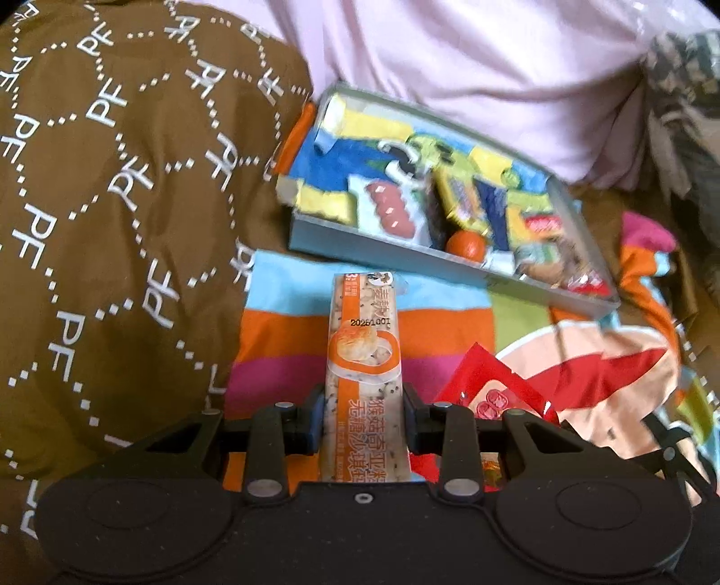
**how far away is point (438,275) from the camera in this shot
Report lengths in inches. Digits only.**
10.5

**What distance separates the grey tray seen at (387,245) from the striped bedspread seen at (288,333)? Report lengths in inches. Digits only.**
3.7

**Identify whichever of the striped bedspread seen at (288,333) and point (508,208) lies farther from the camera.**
point (508,208)

